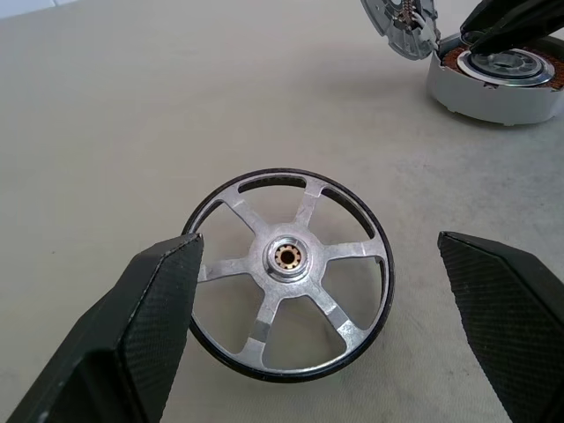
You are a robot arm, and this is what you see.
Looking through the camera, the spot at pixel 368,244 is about 11 cm away.
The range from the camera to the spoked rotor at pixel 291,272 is 10 cm.
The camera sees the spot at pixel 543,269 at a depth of 7 cm.
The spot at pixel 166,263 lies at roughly 7 cm from the camera.
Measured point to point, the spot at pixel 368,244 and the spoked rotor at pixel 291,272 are 3 cm apart.
